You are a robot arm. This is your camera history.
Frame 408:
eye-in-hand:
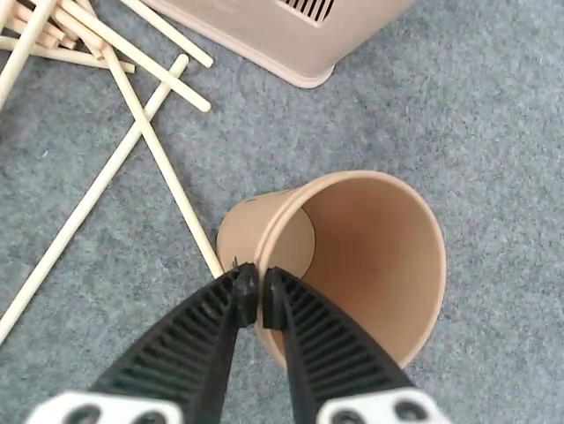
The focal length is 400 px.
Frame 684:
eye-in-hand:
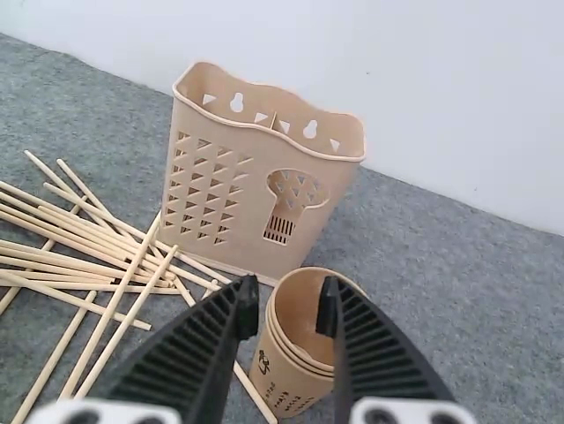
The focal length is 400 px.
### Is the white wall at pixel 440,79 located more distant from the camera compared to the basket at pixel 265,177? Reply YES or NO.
YES

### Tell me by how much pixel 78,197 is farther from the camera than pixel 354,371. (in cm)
29.0 centimeters

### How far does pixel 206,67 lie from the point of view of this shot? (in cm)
32.1 centimeters

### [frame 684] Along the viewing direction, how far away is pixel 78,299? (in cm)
31.0 centimeters

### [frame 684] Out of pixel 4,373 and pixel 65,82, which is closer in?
pixel 4,373

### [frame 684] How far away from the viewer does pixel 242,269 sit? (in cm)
37.8 centimeters

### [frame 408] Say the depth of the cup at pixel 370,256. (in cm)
18.5 centimeters

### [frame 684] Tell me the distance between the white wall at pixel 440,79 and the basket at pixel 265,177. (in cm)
34.3 centimeters

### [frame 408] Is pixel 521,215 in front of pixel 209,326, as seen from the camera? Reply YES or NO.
NO

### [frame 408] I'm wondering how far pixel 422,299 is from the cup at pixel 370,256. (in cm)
3.4 centimeters

